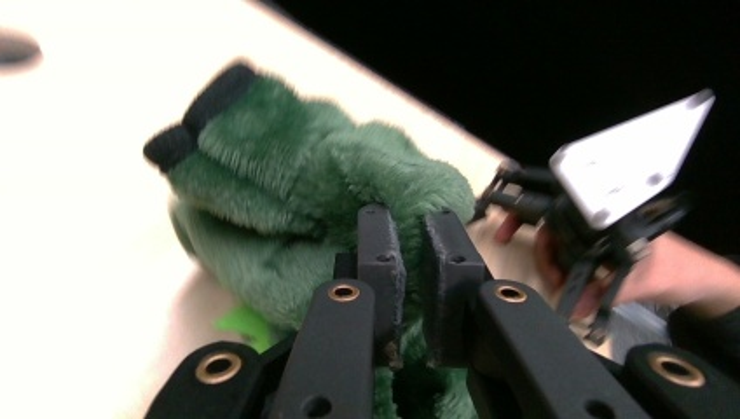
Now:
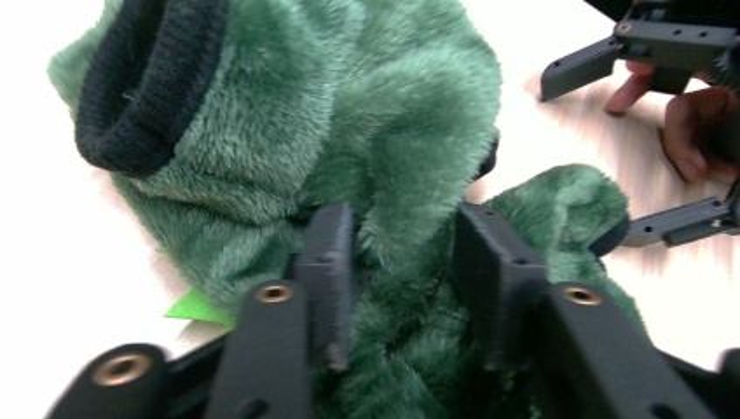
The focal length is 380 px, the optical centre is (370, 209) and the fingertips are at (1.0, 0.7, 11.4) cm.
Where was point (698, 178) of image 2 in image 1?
[557, 288]
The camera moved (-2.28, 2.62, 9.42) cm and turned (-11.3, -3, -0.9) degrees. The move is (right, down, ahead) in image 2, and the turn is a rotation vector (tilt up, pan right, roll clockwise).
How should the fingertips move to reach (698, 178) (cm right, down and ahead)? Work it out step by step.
Match in image 1: (557, 288)
Lens distortion: small
Without the rotation = (557, 288) rotated by (11.3, 3, 0.9) degrees = (577, 216)
Parallax in x = 577 - 698 = -121 px
Pixels from centre = 577 - 370 = 207 px
Depth = (focal length · move right - pixels from centre · move ahead) / parallax = (380 · (-2.28) - 207 · 9.42) / (-121) = (-866.4 - 1949.94) / (-121) = -2816.34 / (-121) = 23.3 cm
Right of the camera ≈ 20.4 cm
Down from the camera ≈ -1.9 cm
From the fingertips = (right, down, depth) - fingertips = (20.4, -1.9, 23.3) - (1.0, 0.7, 11.4) = (19.4, -2.6, 11.9) cm
Would closing now pinch that exact spot? no
